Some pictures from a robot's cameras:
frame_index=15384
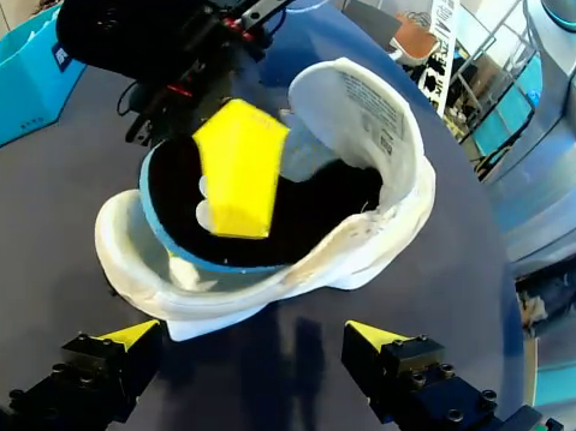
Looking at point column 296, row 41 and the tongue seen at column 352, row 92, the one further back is point column 296, row 41.
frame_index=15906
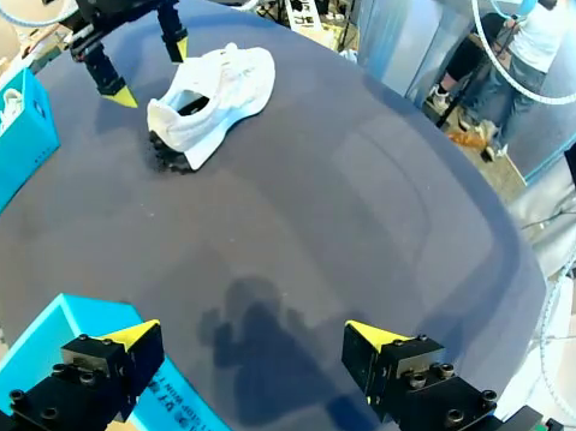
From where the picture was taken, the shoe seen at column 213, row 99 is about 31.5cm away.
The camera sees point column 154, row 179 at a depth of 35.9cm.
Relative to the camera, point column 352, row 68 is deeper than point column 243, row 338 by 21.5cm.
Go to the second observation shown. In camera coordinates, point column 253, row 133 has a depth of 40.4cm.
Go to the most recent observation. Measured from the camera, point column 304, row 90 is 45.6cm away.
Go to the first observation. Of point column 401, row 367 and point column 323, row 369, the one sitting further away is point column 323, row 369.
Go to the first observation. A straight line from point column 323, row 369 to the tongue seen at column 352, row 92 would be 19.5cm long.
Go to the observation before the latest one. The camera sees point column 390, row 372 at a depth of 6.7cm.
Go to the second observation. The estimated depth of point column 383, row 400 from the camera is 6.9cm.
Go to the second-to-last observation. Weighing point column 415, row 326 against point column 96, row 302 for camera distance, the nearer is point column 96, row 302.
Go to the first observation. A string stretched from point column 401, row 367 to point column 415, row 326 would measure 18.3cm.
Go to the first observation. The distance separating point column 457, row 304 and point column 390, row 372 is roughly 23.3cm.
